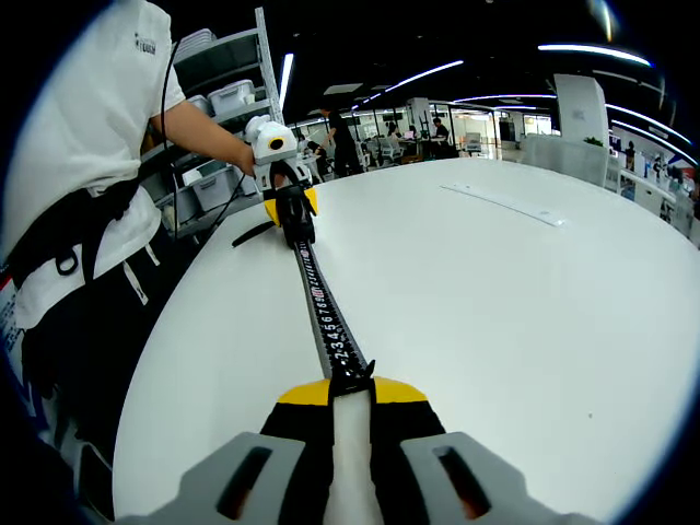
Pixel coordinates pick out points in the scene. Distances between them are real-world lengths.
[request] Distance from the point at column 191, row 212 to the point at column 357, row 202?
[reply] Around 1.50m, point to point.
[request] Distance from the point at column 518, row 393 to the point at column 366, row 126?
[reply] Around 6.54m, point to point.
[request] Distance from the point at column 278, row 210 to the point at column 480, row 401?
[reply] Around 0.33m, point to point.
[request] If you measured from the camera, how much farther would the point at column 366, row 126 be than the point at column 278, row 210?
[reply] Just about 5.01m.
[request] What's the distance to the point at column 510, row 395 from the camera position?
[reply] Roughly 0.10m from the viewpoint.
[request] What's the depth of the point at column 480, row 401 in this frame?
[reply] The depth is 0.10m.
